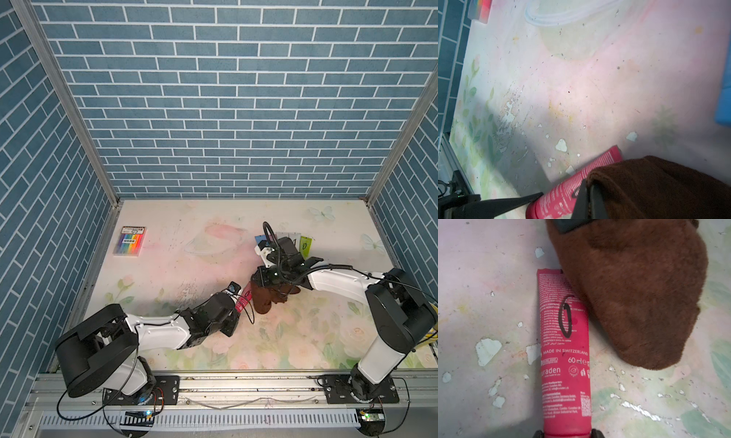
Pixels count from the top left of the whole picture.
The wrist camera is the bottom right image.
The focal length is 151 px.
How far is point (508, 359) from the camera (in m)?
0.113
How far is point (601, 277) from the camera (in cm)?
9.3
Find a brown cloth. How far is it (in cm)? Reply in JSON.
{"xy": [637, 296], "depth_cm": 9.8}
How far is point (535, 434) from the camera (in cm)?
8.8
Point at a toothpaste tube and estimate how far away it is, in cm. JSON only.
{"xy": [565, 366], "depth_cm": 9.6}
